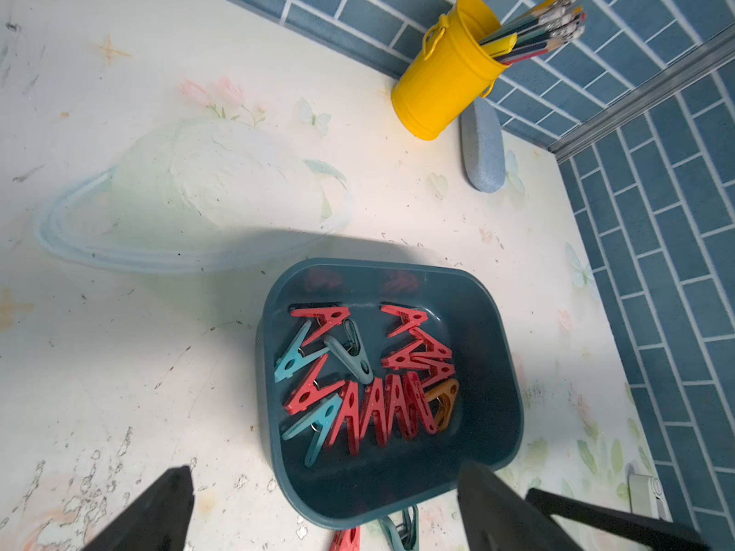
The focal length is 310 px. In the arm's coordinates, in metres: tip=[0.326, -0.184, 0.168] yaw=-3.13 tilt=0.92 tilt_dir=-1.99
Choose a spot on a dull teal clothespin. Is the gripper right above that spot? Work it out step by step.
Dull teal clothespin: pixel (320, 418)
Spot straight below the gripper: (222, 433)
Offset right in the picture ≈ 0.074 m
Offset up in the picture ≈ 0.008 m
Picture right, in the arm's axes = (cos(yaw), sin(yaw)) = (cos(-3.13), sin(-3.13)) = (-1.000, -0.012)
Picture up, in the arm's axes = (-sin(yaw), cos(yaw)) = (0.012, -1.000)
Move = offset right * picture right + offset up * picture up = 0.074 * (-1.000, -0.012) + 0.008 * (0.012, -1.000) = (-0.074, -0.009) m
Target = tip + move = (0.326, -0.184) + (-0.074, -0.009) = (0.252, -0.193) m
Distance to move = sqrt((-0.074)^2 + (-0.009)^2) = 0.075 m
Lined up (within 0.02 m)? 0.075 >= 0.02, so no
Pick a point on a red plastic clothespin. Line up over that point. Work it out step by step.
Red plastic clothespin: pixel (330, 316)
Spot straight below the gripper: (222, 433)
Offset right in the picture ≈ 0.082 m
Offset up in the picture ≈ 0.088 m
Picture right, in the arm's axes = (cos(yaw), sin(yaw)) = (cos(-3.13), sin(-3.13)) = (-1.000, -0.012)
Picture up, in the arm's axes = (-sin(yaw), cos(yaw)) = (0.012, -1.000)
Move = offset right * picture right + offset up * picture up = 0.082 * (-1.000, -0.012) + 0.088 * (0.012, -1.000) = (-0.081, -0.089) m
Target = tip + move = (0.326, -0.184) + (-0.081, -0.089) = (0.245, -0.273) m
Distance to move = sqrt((-0.081)^2 + (-0.089)^2) = 0.120 m
Lined up already (within 0.02 m)? 0.120 >= 0.02, so no
